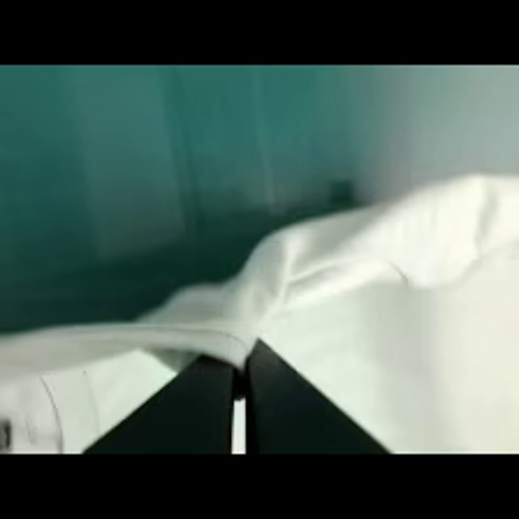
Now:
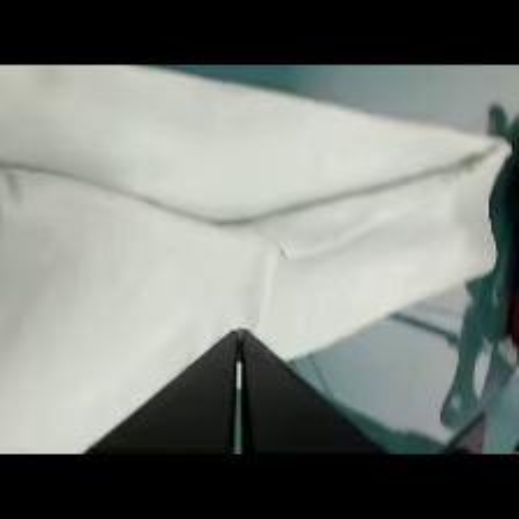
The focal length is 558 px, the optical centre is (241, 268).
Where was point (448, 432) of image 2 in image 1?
out of view
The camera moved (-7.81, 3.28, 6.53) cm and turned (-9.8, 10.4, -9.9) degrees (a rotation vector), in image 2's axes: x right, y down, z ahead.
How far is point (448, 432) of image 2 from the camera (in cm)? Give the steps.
Same point in image 1: out of view, so can't triangulate
Estimated depth ≈ 72.3 cm
